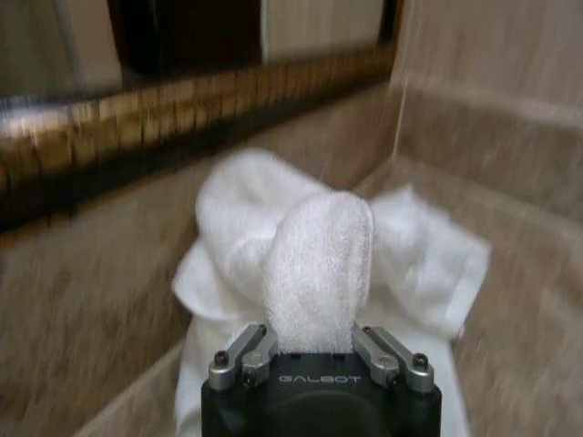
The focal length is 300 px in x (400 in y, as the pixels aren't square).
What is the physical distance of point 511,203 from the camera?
0.496 metres

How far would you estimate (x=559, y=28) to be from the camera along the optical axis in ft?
1.391

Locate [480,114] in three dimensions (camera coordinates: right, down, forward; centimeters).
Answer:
(31.7, -13.7, 50.1)

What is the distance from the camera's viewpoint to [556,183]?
1.499 feet

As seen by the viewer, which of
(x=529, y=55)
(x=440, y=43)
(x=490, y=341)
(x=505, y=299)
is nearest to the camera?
(x=490, y=341)

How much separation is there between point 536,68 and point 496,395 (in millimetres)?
389

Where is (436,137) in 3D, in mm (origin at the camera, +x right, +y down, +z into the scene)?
(262, -115, 544)

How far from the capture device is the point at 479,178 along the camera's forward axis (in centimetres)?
51.6

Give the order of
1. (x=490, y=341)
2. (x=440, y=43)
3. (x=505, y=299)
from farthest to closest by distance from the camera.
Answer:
(x=440, y=43), (x=505, y=299), (x=490, y=341)

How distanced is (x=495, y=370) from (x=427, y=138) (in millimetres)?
351

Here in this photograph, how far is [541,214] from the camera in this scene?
1.557 ft

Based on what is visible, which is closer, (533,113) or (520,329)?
(520,329)

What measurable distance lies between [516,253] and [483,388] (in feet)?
0.775

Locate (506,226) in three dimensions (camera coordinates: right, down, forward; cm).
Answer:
(35.2, 0.7, 48.6)

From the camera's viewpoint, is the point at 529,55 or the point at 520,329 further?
the point at 529,55

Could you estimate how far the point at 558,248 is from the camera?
0.443 m

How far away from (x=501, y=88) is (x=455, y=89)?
0.219 ft

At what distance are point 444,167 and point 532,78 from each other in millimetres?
157

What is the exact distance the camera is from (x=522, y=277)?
398 millimetres

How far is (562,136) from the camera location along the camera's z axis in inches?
17.52

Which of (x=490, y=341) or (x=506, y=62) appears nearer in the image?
(x=490, y=341)

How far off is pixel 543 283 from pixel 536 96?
0.222 metres

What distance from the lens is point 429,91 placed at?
0.540 metres
